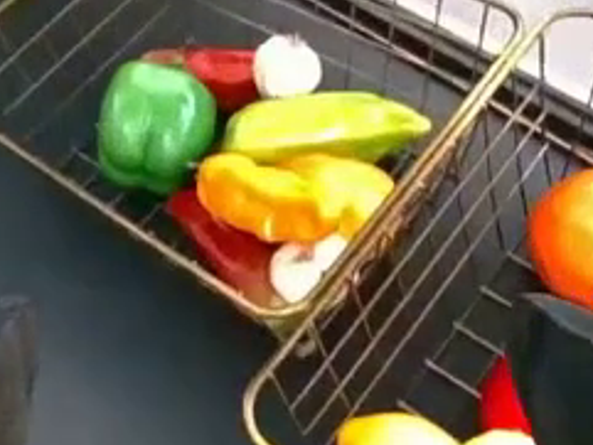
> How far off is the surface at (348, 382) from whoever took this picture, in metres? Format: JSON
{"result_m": 0.463}
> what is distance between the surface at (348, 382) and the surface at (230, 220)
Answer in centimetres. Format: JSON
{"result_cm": 11.4}
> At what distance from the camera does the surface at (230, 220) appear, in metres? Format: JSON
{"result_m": 0.458}
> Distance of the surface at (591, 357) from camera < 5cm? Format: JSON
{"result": false}
